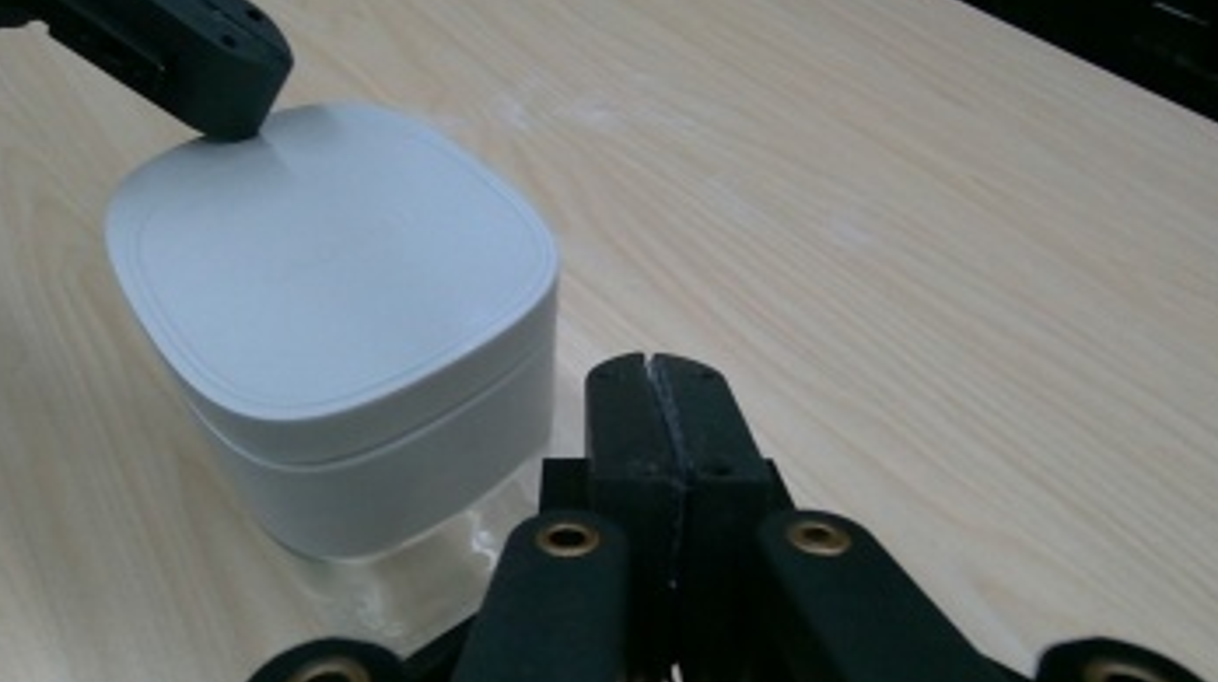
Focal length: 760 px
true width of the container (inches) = 3
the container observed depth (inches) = 6
